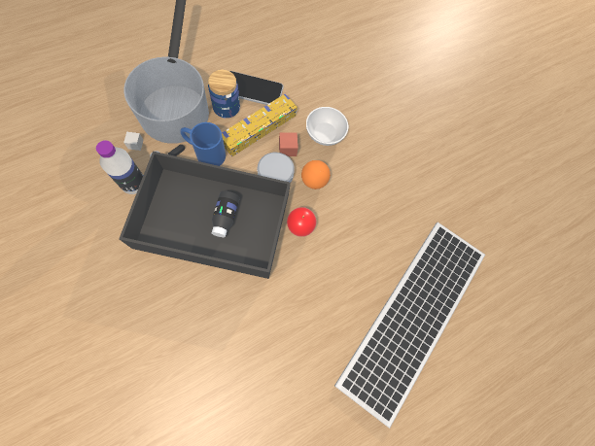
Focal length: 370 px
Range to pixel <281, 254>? I'd say 81.0 centimeters.
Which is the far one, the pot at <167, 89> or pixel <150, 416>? The pot at <167, 89> is the farther one.
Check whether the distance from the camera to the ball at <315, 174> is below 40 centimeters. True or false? false
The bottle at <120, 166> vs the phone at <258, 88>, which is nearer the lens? Closer: the bottle
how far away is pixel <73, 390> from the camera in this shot Its depth is about 69.3 centimeters.
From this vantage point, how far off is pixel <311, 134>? 89.8 centimeters from the camera.
